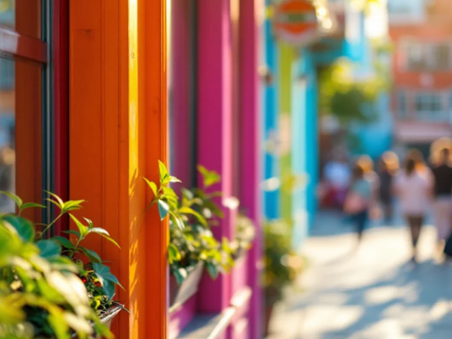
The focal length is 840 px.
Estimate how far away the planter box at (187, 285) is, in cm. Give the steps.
Opposite edges: (202, 262), (169, 311)
True size ≈ 27.1 cm
Size in the image = sqrt((202 - 169)^2 + (311 - 262)^2) = 59 px
Depth = focal length * true size / size in the image = 840 * 27.1 / 59 = 385.8 cm
